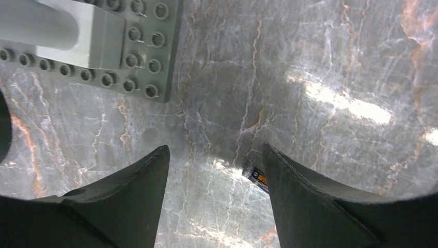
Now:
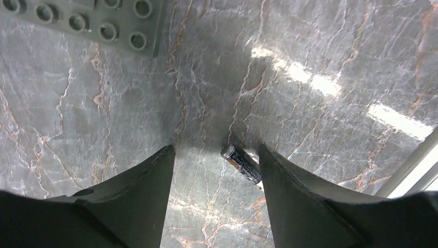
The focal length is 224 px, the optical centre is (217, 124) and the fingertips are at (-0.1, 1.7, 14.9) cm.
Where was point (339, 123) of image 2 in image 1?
[340, 157]
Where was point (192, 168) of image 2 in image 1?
[202, 199]
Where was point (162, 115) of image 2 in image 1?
[175, 150]
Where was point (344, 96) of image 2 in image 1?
[342, 131]
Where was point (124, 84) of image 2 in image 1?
[143, 125]
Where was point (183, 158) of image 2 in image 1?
[193, 189]
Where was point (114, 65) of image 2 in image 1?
[136, 109]
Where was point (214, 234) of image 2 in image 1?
out of view
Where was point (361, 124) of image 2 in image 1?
[365, 158]
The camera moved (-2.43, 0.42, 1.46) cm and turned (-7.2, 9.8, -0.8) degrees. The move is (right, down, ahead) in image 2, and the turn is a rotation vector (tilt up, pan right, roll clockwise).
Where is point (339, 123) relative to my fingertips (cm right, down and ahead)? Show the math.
Match in image 1: (340, 157)
Lens distortion: small
Corrected for the turn = (340, 157) rotated by (7.2, -9.8, 0.8) degrees = (293, 129)
Disparity in x = 293 - 339 = -46 px
Pixels from centre = 293 - 217 = 76 px
Depth = (focal length · move right - pixels from centre · move ahead) / disparity = (224 · (-2.43) - 76 · 1.46) / (-46) = (-544.32 - 110.96) / (-46) = -655.28 / (-46) = 14.2 cm
Right of the camera = (x - centre x) · depth / focal length = (339 - 217) · 14.2 / 224 = 7.7 cm
Down from the camera = (y - centre y) · depth / focal length = (123 - 124) · 14.2 / 224 = -0.1 cm
From the fingertips = (right, down, depth) - fingertips = (7.7, -0.1, 14.2) - (-0.1, 1.7, 14.9) = (7.8, -1.8, -0.7) cm
Between the fingers? no
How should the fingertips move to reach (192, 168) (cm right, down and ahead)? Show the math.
Match in image 1: (202, 199)
Lens distortion: small
Corrected for the turn = (202, 199) rotated by (7.2, -9.8, 0.8) degrees = (163, 170)
Disparity in x = 163 - 192 = -29 px
Pixels from centre = 163 - 217 = -54 px
Depth = (focal length · move right - pixels from centre · move ahead) / disparity = (224 · (-2.43) - (-54) · 1.46) / (-29) = (-544.32 - (-78.84)) / (-29) = -465.48 / (-29) = 16.1 cm
Right of the camera = (x - centre x) · depth / focal length = (192 - 217) · 16.1 / 224 = -1.8 cm
Down from the camera = (y - centre y) · depth / focal length = (168 - 124) · 16.1 / 224 = 3.2 cm
From the fingertips = (right, down, depth) - fingertips = (-1.8, 3.2, 16.1) - (-0.1, 1.7, 14.9) = (-1.7, 1.5, 1.2) cm
Between the fingers? maybe
